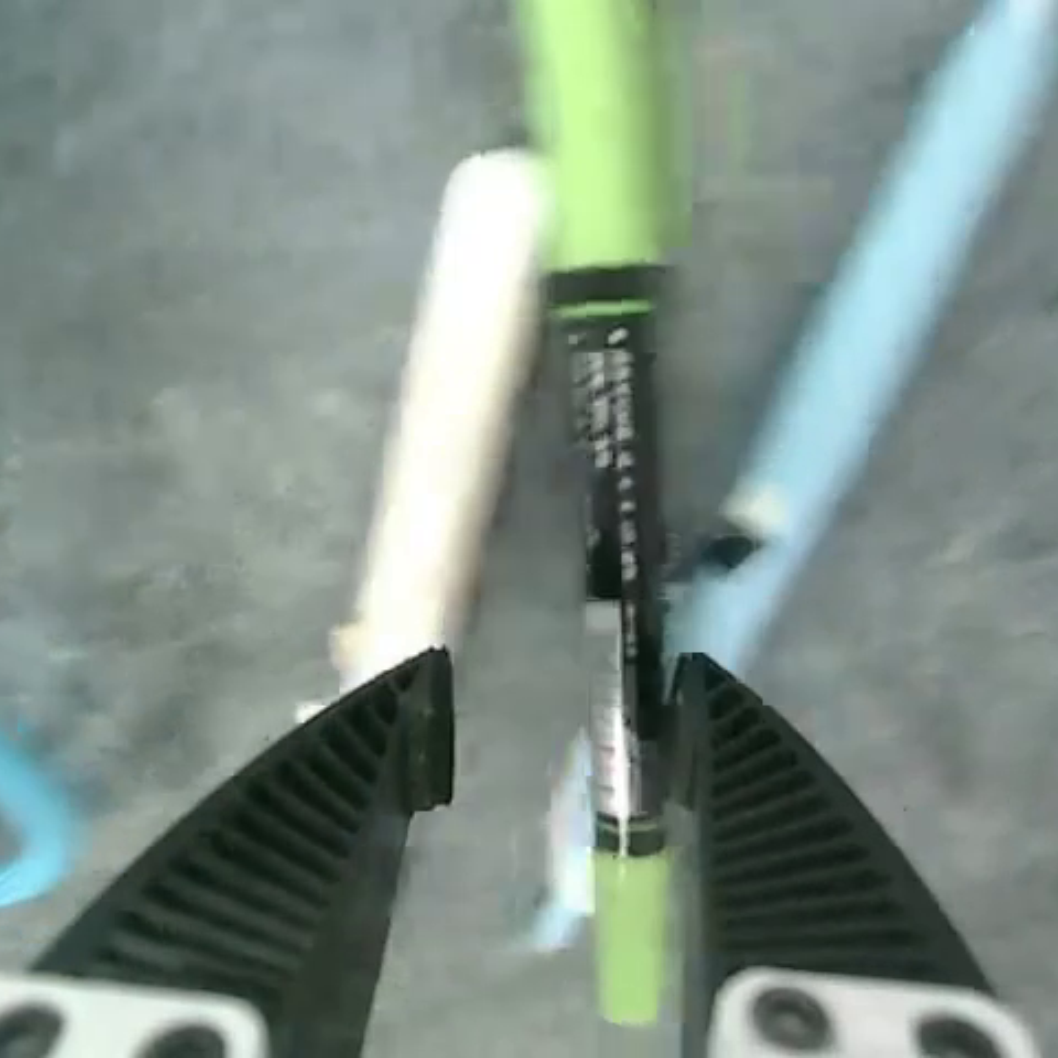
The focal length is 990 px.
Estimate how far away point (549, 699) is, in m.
0.15
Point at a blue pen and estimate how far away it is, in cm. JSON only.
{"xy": [869, 331], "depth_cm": 12.8}
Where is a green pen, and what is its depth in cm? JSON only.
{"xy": [605, 441], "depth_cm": 12.7}
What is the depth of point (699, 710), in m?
0.12
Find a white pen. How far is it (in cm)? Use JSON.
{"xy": [452, 397], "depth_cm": 13.0}
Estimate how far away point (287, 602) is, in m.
0.14
